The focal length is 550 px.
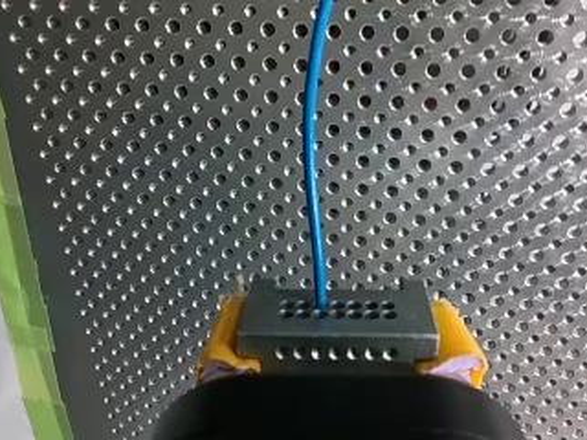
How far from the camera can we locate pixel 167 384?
49.7cm

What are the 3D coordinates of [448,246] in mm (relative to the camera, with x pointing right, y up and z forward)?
(109, -19, 381)

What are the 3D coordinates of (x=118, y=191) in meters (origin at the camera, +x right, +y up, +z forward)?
(-0.128, 0.021, 0.415)

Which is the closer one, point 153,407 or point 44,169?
point 44,169

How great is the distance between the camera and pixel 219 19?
0.34 m

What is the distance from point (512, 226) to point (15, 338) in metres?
0.43

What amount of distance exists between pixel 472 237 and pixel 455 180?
0.144 ft

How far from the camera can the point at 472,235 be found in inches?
14.54

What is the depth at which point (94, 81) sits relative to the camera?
37.9 centimetres

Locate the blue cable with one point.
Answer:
(312, 156)

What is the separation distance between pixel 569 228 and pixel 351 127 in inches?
6.21

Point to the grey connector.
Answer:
(338,318)

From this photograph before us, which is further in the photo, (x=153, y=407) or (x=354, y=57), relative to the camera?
(x=153, y=407)

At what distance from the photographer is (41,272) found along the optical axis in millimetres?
468

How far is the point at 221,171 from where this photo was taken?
0.39 m

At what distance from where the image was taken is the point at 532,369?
0.41 meters

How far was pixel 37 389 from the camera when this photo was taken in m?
0.54

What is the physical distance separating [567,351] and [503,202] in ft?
0.43

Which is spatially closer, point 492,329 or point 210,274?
point 492,329
